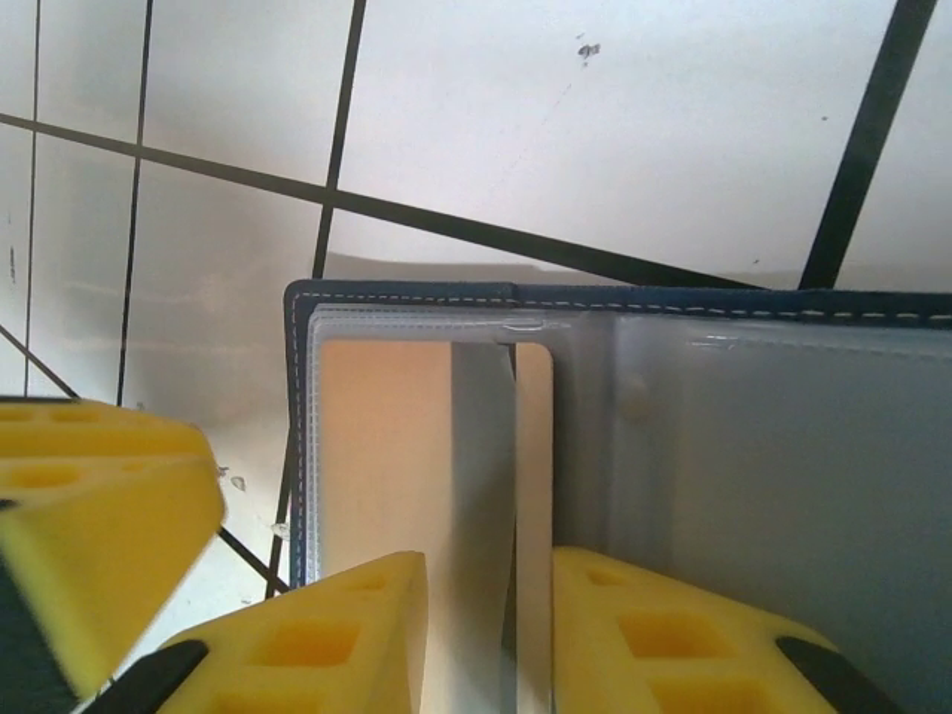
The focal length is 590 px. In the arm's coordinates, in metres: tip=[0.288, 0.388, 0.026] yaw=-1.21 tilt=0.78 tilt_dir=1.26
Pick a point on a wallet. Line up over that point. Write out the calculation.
Wallet: pixel (774, 493)
Going straight down, the gripper lands at: (493, 577)
Gap right in the picture ≈ 0.040 m
Gap up in the picture ≈ 0.017 m
Picture right, in the arm's axes = (cos(yaw), sin(yaw)) = (cos(-1.21), sin(-1.21)) = (0.353, -0.936)
Picture up, in the arm's axes = (-sin(yaw), cos(yaw)) = (0.936, 0.353)
Move = gap right × picture right + gap up × picture up = 0.040 × (0.353, -0.936) + 0.017 × (0.936, 0.353) = (0.030, -0.031) m
Target = tip + move = (0.288, 0.388) + (0.030, -0.031) = (0.318, 0.357) m
Distance to move = √(0.030² + (-0.031)²) = 0.043 m
Lined up before the move (within 0.02 m)? 0.043 ≥ 0.02, so no
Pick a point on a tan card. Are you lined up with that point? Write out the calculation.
Tan card: pixel (380, 448)
Going straight down, the gripper lands at: (493, 577)
Gap right in the picture ≈ -0.026 m
Gap up in the picture ≈ 0.018 m
Picture right, in the arm's axes = (cos(yaw), sin(yaw)) = (cos(-1.21), sin(-1.21)) = (0.353, -0.936)
Picture up, in the arm's axes = (-sin(yaw), cos(yaw)) = (0.936, 0.353)
Move = gap right × picture right + gap up × picture up = -0.026 × (0.353, -0.936) + 0.018 × (0.936, 0.353) = (0.008, 0.031) m
Target = tip + move = (0.288, 0.388) + (0.008, 0.031) = (0.296, 0.419) m
Distance to move = √(0.008² + 0.031²) = 0.032 m
Lined up (within 0.02 m)? 0.032 ≥ 0.02, so no
